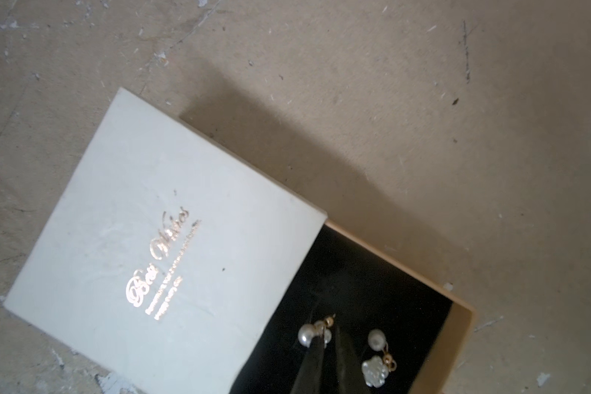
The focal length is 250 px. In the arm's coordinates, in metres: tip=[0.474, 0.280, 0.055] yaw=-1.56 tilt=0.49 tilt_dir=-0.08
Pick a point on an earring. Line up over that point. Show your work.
Earring: pixel (378, 367)
Going straight down, the gripper lands at: (330, 350)
Offset right in the picture ≈ 0.022 m
Offset up in the picture ≈ -0.015 m
Picture right, in the arm's axes = (cos(yaw), sin(yaw)) = (cos(-1.56), sin(-1.56)) = (0.011, -1.000)
Picture up, in the arm's axes = (-sin(yaw), cos(yaw)) = (1.000, 0.011)
Move = offset right × picture right + offset up × picture up = 0.022 × (0.011, -1.000) + (-0.015) × (1.000, 0.011) = (-0.015, -0.022) m
Goal = tip + move = (0.474, 0.280) + (-0.015, -0.022) = (0.459, 0.258) m
Length of the move = √((-0.015)² + (-0.022)²) = 0.027 m
Lined up before moving (within 0.02 m)? 0.027 ≥ 0.02, so no
